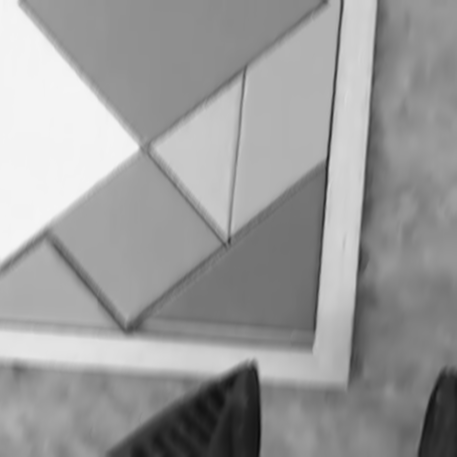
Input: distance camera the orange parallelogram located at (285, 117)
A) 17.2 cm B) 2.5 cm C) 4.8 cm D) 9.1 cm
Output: A
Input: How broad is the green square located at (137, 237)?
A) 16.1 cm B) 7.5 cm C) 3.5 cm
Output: C
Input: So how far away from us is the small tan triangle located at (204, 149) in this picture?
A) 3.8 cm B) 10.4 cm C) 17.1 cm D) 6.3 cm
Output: C
